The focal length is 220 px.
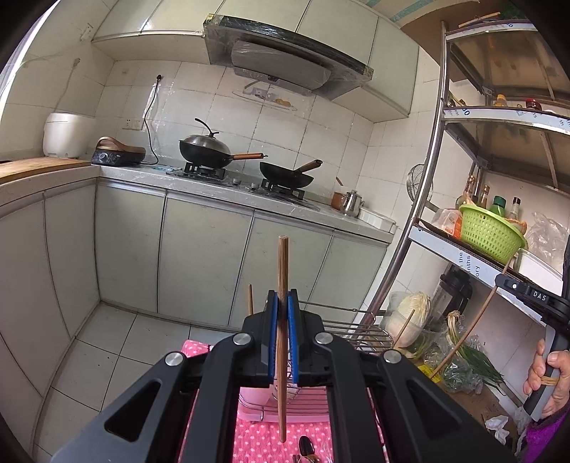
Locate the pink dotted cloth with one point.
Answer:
(256, 442)

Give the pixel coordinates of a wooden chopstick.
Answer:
[283,260]

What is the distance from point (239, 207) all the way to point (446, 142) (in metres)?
1.089

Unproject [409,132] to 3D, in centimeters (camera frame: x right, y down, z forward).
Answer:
(78.6, -68.3, 109.4)

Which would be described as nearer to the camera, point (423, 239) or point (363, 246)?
point (423, 239)

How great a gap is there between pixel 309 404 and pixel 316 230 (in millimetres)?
785

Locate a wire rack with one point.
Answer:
(356, 331)

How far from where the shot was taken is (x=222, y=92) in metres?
1.172

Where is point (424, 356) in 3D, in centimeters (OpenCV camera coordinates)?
(45.2, 37.1, 53.1)

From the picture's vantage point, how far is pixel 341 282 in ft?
3.866

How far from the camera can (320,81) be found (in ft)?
3.554

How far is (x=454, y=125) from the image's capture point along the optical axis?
48.7 centimetres

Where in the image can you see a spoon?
(306, 446)

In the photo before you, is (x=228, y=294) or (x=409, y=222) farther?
(x=228, y=294)

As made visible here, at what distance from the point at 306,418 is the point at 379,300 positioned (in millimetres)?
445

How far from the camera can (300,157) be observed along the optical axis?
1449 millimetres

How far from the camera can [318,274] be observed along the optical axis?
112.4 centimetres

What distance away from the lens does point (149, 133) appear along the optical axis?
1.144 metres

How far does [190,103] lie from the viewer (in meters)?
1.150

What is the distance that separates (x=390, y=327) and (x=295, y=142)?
1279 millimetres

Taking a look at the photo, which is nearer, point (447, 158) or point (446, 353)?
point (446, 353)
